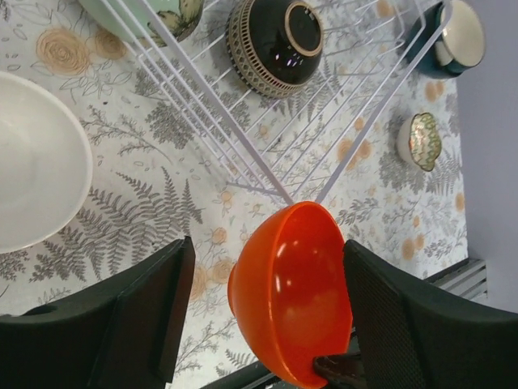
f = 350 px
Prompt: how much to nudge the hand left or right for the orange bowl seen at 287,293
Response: The side-to-side move that centers the gripper on the orange bowl seen at 287,293 is 1.3 centimetres right.

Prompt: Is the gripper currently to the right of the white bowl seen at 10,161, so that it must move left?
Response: Yes.

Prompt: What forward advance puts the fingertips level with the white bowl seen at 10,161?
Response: The approach-axis offset between the TCP and the white bowl seen at 10,161 is 11.1 centimetres.

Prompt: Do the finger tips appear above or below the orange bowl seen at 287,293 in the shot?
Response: The finger tips appear above the orange bowl seen at 287,293 in the shot.

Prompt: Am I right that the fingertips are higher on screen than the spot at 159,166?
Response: No.

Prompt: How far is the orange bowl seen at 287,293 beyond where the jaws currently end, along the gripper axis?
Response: The gripper's remaining advance to be level with the orange bowl seen at 287,293 is 2.1 centimetres.

